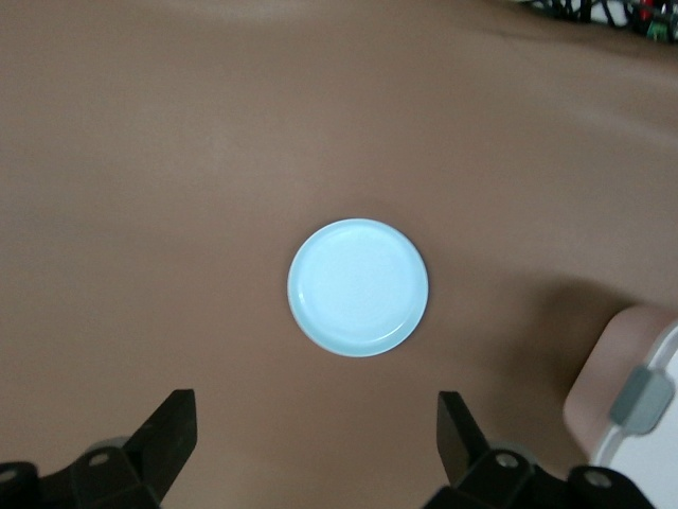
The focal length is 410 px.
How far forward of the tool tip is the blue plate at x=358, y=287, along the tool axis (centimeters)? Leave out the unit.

39.9

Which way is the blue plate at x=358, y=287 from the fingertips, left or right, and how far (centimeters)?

right by 3.2

